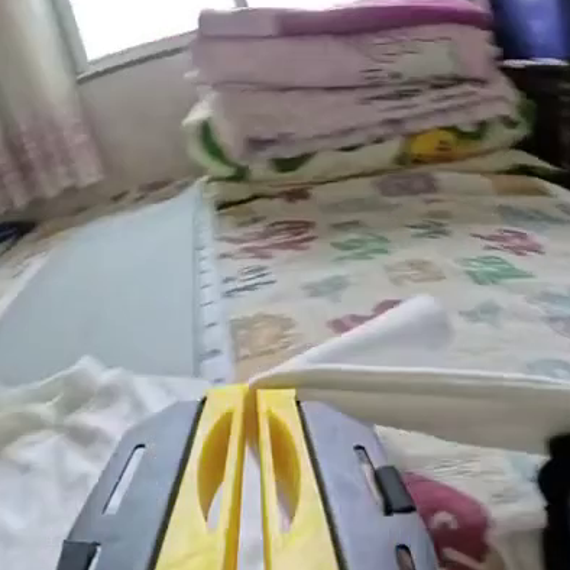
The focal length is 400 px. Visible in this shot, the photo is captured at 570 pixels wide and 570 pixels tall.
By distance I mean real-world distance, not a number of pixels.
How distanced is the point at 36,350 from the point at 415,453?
891mm

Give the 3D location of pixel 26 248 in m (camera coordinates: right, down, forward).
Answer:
(-1.379, -0.274, 1.967)

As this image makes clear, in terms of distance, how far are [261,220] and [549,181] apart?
1.29 meters

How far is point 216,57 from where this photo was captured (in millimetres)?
1431

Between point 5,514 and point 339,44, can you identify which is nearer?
point 5,514

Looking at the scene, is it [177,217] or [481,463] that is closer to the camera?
[481,463]

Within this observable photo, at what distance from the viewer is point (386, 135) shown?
155.3cm

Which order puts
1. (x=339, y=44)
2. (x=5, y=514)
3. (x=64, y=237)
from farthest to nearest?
1. (x=64, y=237)
2. (x=339, y=44)
3. (x=5, y=514)

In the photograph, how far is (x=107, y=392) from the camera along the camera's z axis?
0.62 meters

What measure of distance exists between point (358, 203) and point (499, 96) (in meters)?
0.79

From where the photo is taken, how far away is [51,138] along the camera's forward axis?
84.96 inches

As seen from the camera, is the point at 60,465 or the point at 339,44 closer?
the point at 60,465

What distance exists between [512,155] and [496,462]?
1.62m

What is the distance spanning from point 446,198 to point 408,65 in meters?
0.53

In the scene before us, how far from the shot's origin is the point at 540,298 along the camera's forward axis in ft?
2.58

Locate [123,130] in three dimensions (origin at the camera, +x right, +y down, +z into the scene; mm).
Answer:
(-967, -1008, 2403)

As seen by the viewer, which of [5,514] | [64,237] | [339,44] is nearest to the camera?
[5,514]

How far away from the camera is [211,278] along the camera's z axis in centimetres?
106.1

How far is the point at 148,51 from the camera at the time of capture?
7.544 feet

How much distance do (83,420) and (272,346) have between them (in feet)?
1.21

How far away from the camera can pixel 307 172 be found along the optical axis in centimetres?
161.8

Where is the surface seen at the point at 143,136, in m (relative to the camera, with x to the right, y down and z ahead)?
(-0.847, -0.964, 2.442)

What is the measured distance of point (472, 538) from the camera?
374 millimetres
